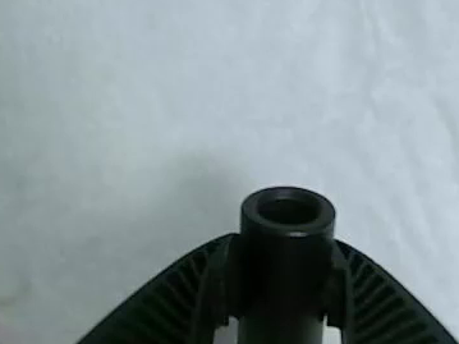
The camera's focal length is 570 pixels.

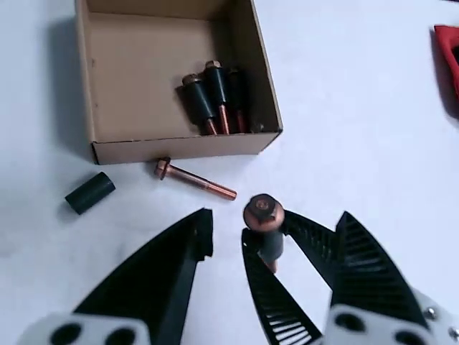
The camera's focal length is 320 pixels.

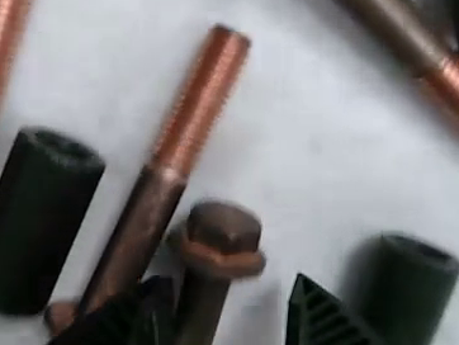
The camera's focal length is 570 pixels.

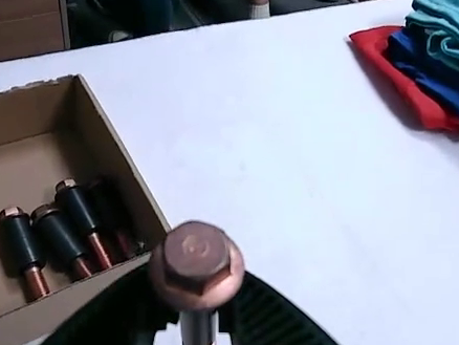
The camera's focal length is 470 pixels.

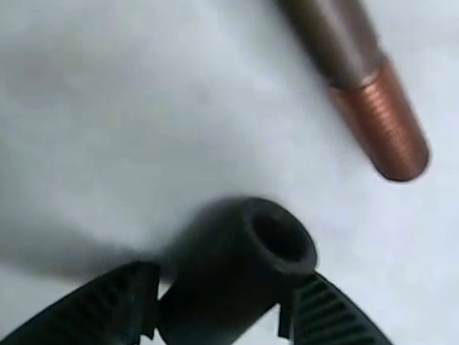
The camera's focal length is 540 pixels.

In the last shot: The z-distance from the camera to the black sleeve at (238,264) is 0.12 meters.
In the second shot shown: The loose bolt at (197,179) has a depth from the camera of 0.29 meters.
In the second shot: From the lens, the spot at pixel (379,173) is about 0.36 meters away.
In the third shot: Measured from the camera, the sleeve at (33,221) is 0.12 meters away.
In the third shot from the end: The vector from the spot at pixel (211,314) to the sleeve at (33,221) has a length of 0.05 meters.
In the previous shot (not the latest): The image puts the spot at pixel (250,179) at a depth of 0.38 meters.
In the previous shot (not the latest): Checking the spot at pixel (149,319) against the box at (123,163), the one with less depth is the spot at pixel (149,319).
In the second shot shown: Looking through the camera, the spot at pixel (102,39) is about 0.32 meters away.
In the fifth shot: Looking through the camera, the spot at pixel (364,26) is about 0.11 meters away.
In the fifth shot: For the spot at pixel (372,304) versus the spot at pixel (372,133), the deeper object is the spot at pixel (372,304).
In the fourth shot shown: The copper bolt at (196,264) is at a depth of 0.11 meters.
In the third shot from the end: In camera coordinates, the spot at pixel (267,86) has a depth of 0.13 meters.
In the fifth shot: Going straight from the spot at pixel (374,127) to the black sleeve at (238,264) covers 0.04 meters.
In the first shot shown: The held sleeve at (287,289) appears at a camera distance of 0.12 meters.
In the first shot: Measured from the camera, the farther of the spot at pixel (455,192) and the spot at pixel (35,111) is the spot at pixel (35,111).
